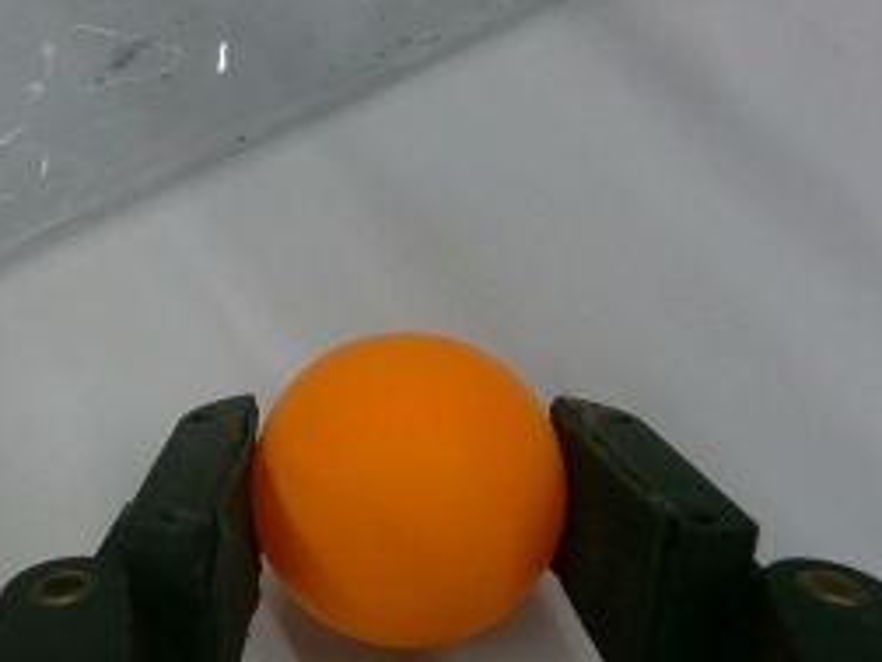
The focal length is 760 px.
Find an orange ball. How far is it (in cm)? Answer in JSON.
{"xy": [407, 474], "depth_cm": 7.3}
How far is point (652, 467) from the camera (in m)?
0.075
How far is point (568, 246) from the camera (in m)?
0.138
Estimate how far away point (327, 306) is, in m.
0.135
